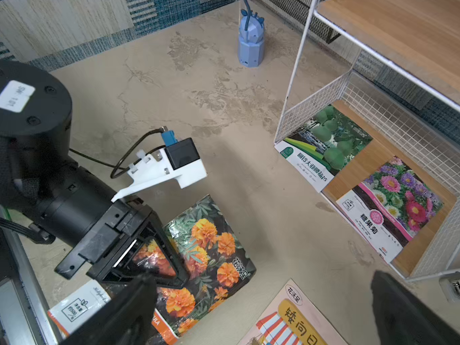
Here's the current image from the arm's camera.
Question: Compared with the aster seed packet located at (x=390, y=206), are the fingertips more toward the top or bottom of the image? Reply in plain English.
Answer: The fingertips are closer to the bottom edge than the aster seed packet located at (x=390, y=206).

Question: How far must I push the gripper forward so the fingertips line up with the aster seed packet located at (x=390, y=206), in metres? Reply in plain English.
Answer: 0.266 m along the approach axis.

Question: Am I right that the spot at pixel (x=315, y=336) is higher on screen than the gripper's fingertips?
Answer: No.

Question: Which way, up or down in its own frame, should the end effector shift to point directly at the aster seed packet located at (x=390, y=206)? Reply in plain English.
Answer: It's down.

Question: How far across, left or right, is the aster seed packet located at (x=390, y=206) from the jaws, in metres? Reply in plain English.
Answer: Looks like 0.226 m right.

